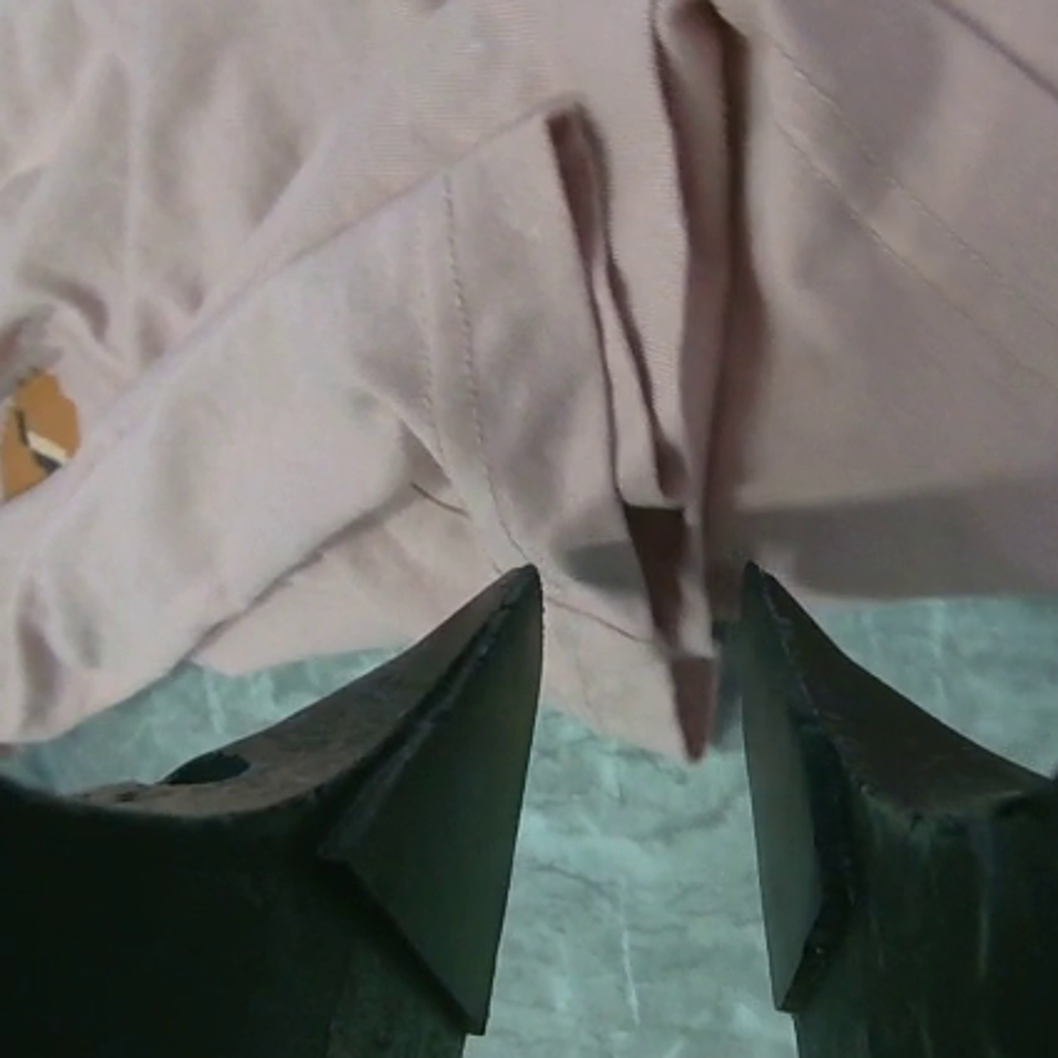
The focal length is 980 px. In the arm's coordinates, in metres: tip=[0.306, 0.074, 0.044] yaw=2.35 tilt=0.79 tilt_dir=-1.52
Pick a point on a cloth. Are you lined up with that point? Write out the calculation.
Cloth: pixel (349, 247)
Where the gripper would land, going straight down: (656, 582)
Gap right in the picture ≈ -0.054 m
Gap up in the picture ≈ 0.048 m
Picture right, in the arm's axes = (cos(yaw), sin(yaw)) = (cos(2.35), sin(2.35)) = (-0.703, 0.711)
Picture up, in the arm's axes = (-sin(yaw), cos(yaw)) = (-0.711, -0.703)
Move = gap right · picture right + gap up · picture up = -0.054 · (-0.703, 0.711) + 0.048 · (-0.711, -0.703) = (0.004, -0.072) m
Target = tip + move = (0.306, 0.074) + (0.004, -0.072) = (0.310, 0.002) m
Length of the move = √(0.004² + (-0.072)²) = 0.072 m
Lined up (within 0.02 m)? 0.072 ≥ 0.02, so no
